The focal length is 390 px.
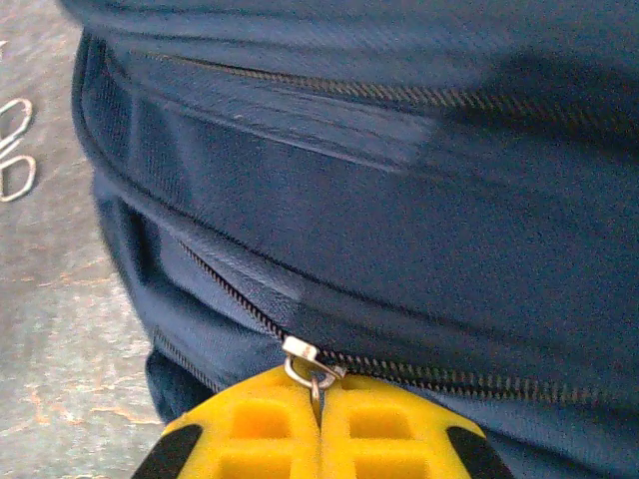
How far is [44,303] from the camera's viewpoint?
1.000 feet

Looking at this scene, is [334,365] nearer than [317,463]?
No

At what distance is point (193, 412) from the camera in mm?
68

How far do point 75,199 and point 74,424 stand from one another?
17.4cm

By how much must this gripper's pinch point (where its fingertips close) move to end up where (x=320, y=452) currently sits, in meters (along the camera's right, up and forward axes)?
(-0.001, 0.002, -0.035)

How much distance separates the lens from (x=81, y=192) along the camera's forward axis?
12.65 inches

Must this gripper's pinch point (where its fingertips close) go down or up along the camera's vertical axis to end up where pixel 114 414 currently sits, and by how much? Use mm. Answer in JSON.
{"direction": "down", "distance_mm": 85}

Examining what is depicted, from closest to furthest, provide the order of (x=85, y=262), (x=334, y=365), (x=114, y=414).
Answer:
(x=334, y=365)
(x=114, y=414)
(x=85, y=262)

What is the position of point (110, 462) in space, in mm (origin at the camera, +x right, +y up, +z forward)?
(-139, -148, 252)

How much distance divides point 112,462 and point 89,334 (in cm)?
8.8

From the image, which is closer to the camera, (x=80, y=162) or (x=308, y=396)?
(x=308, y=396)

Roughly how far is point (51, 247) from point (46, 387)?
0.357ft

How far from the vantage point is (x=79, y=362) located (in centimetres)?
28.0

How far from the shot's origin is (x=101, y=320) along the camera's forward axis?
282 mm

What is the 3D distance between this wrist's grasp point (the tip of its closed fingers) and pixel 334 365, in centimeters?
0.8

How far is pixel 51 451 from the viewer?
0.270 metres

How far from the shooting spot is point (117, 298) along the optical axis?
0.282m

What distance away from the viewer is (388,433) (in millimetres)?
72

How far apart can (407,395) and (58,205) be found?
354mm

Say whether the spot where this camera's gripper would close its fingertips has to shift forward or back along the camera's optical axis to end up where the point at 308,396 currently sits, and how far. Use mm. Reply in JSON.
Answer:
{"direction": "back", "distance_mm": 20}

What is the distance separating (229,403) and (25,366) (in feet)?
1.039

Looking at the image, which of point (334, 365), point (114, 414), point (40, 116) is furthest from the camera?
point (40, 116)

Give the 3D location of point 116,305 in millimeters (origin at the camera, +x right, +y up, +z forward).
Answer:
(-150, -51, 281)

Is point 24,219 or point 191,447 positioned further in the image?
point 24,219

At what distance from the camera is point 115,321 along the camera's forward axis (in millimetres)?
278

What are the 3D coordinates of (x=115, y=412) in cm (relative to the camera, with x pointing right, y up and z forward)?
(-14.0, -11.9, 26.0)

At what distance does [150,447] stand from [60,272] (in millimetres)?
157
